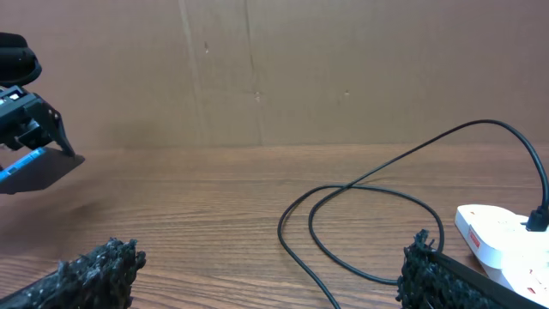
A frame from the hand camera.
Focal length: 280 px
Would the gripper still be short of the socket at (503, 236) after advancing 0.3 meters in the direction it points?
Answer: No.
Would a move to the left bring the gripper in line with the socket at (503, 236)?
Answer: No.
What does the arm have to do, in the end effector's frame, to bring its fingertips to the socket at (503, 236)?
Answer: 0.223 meters to the right, 0.113 meters down, 0.139 meters forward.
